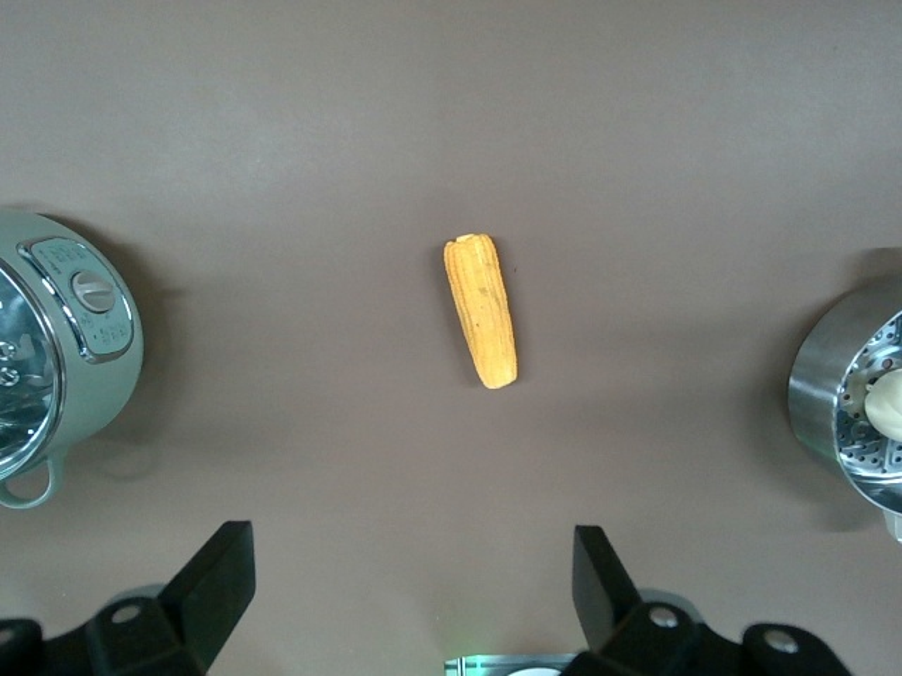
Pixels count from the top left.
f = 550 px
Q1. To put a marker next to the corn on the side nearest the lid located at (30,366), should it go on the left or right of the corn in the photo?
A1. left

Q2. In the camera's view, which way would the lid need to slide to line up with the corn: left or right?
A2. right

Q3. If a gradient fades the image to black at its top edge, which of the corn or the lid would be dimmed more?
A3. the corn

